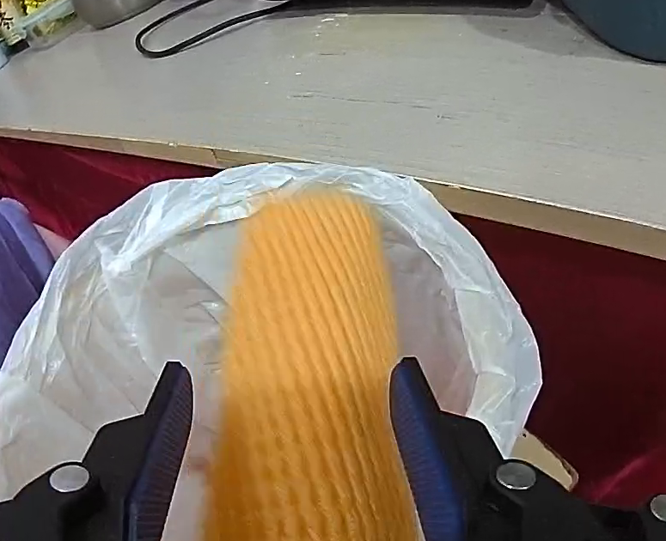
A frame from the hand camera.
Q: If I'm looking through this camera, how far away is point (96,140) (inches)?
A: 16.3 inches
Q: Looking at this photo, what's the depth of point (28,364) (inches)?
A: 10.0 inches
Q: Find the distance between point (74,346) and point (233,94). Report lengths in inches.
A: 8.6 inches
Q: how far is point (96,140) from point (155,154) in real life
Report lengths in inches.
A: 3.2 inches
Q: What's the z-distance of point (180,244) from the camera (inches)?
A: 11.8 inches
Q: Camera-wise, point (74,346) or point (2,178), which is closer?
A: Point (74,346)
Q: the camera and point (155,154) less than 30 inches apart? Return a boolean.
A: True
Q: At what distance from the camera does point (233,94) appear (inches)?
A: 15.1 inches
